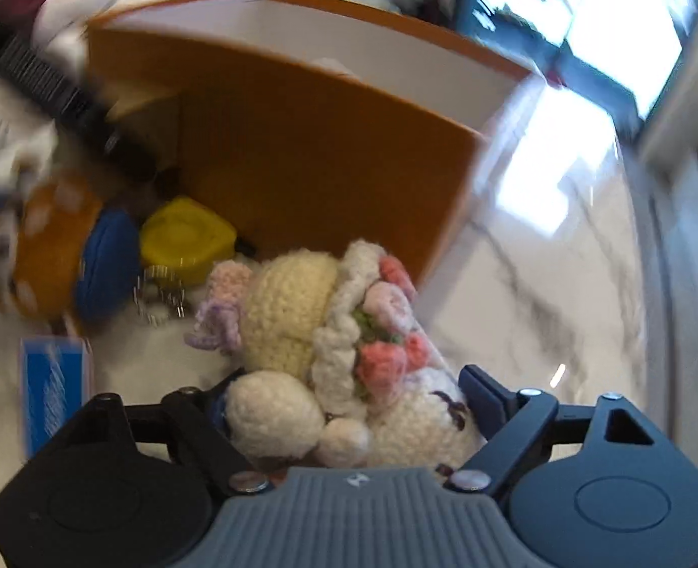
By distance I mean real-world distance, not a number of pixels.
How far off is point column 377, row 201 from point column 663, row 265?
1552 mm
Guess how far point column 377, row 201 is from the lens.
141 mm
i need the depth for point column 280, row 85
131 mm
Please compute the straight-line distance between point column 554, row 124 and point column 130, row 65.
596 mm
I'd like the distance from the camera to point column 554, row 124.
516 mm
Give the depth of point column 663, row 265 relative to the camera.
1103 mm
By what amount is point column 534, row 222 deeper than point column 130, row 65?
130 mm
